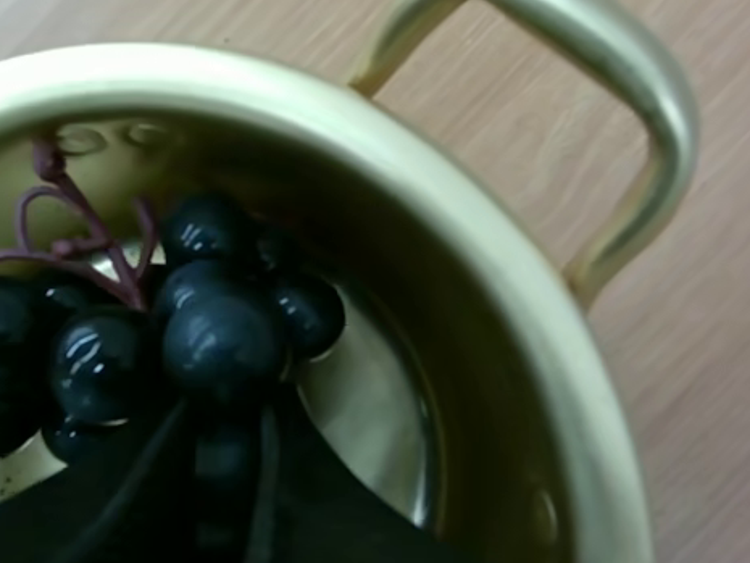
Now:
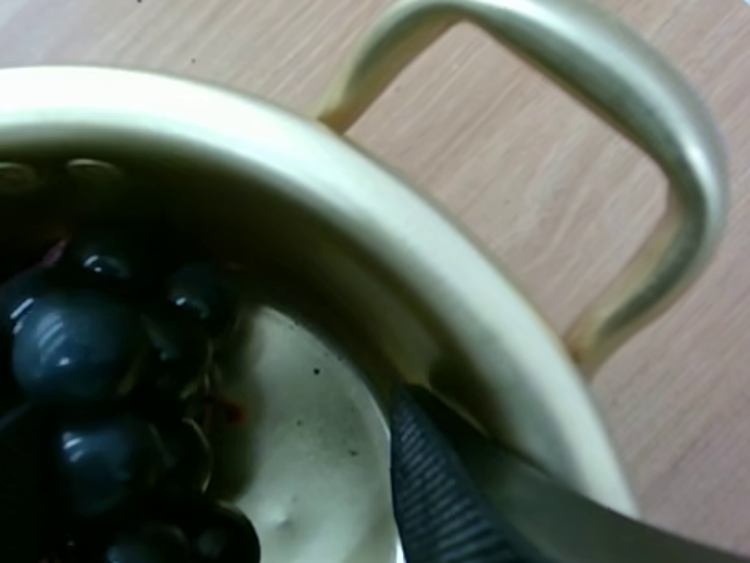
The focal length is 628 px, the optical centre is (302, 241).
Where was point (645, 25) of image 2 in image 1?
out of view
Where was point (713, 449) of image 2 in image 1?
[709, 391]
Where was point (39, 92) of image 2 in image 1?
[108, 65]
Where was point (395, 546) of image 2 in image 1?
[416, 478]
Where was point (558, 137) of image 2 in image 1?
[567, 106]
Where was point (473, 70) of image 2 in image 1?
[486, 44]
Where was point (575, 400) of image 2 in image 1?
[570, 319]
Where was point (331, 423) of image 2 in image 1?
[357, 368]
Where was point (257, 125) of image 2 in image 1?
[296, 90]
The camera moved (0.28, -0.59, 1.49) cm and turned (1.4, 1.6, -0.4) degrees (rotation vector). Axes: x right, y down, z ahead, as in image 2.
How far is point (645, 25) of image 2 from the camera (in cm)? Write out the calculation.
Same point in image 1: out of view, so can't triangulate
Estimated depth ≈ 16.5 cm
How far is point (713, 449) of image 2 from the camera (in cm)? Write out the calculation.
Same point in image 1: (709, 391)
Lens distortion: small
Corrected for the turn = (709, 391) rotated by (-1.4, -1.6, 0.4) degrees = (686, 407)
Disparity in y = 407 - 449 = -42 px
Pixels from centre = 407 - 241 = 166 px
Depth = (focal length · move down - pixels from centre · move ahead) / disparity = (628 · (-0.59) - 166 · 1.49) / (-42) = (-370.52 - 247.34) / (-42) = -617.86 / (-42) = 14.7 cm
